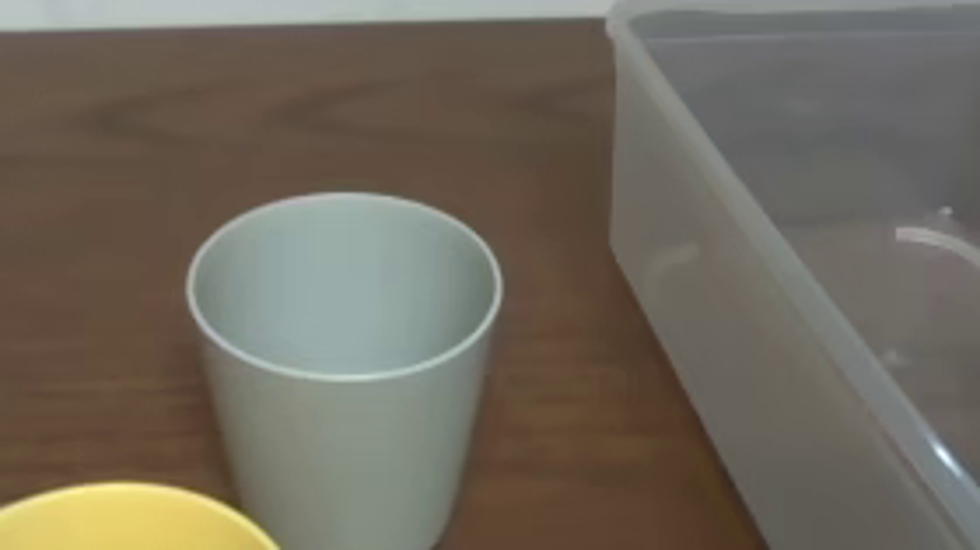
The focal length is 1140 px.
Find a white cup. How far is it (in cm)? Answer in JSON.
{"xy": [341, 278], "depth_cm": 31.9}
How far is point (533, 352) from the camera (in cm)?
39.6
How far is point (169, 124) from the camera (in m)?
0.51
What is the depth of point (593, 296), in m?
0.43
